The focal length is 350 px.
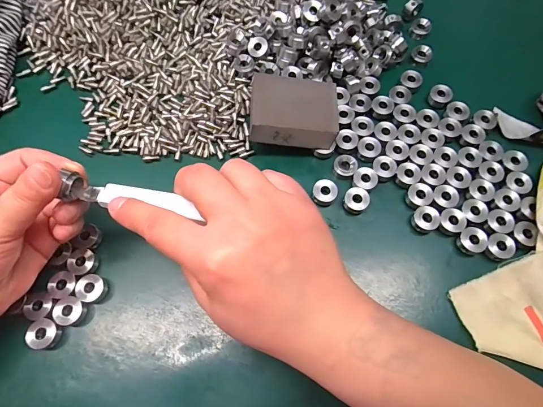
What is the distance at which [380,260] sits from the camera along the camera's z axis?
27.8cm

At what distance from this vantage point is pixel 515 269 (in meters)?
0.25

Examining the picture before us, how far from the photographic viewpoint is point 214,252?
16.0cm

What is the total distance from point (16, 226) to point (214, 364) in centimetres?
15.2

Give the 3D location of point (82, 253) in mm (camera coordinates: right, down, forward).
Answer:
(-143, 38, 265)

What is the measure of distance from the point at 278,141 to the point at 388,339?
0.17 m

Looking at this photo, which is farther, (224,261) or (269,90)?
(269,90)

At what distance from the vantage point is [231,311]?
0.561ft

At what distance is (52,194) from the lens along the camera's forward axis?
0.674 ft

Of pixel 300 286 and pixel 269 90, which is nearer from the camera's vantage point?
pixel 300 286

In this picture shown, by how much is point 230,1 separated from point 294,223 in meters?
0.29

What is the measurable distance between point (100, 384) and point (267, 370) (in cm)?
11.5

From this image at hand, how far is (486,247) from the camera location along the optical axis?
0.863 ft

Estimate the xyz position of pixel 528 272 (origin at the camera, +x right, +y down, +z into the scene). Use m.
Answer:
(0.184, 0.049, 0.250)

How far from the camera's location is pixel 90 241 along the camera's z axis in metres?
0.27

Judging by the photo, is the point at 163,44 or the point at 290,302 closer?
the point at 290,302

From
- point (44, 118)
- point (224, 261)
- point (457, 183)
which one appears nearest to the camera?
point (224, 261)

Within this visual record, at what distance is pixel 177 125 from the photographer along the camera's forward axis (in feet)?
1.00

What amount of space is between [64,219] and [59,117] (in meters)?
0.15

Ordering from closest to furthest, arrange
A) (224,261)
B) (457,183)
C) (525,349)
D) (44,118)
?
1. (224,261)
2. (525,349)
3. (457,183)
4. (44,118)

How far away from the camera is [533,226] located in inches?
10.45

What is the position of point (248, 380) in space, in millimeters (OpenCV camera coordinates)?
(-16, 121, 238)

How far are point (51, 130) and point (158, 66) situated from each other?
113 mm
